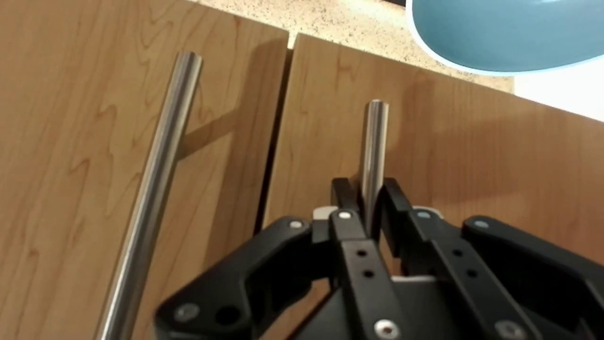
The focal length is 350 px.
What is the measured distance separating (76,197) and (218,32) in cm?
11.4

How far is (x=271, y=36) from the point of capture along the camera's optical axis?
0.678ft

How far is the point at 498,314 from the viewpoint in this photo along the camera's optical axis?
0.07 meters

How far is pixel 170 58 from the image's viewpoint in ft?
0.61

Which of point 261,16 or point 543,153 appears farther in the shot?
point 261,16

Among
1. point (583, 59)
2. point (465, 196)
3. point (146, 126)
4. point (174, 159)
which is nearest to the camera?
point (174, 159)

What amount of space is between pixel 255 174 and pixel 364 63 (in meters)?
0.10

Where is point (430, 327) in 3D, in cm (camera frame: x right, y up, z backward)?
(2.9, -3.7, -8.1)

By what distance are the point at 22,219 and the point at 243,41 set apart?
14.0 centimetres

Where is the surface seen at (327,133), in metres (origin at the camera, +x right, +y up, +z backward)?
(0.013, 0.021, -0.199)

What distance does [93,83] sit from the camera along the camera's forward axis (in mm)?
174

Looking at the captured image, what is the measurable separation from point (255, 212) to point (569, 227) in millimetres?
201

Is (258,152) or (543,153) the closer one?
(258,152)

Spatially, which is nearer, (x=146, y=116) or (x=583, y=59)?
(x=146, y=116)

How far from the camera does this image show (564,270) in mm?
97

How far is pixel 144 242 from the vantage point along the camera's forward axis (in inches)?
5.20

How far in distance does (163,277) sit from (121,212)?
0.04 meters

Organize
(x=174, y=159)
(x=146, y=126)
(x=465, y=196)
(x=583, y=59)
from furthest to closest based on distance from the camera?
(x=583, y=59) > (x=465, y=196) > (x=146, y=126) > (x=174, y=159)

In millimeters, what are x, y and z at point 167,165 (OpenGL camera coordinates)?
(-57, 2, -144)

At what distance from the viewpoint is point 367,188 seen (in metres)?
0.16

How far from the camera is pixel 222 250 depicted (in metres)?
0.17

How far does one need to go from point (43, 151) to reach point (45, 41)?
5.7 centimetres

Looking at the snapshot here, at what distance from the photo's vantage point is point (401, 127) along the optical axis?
0.21 meters
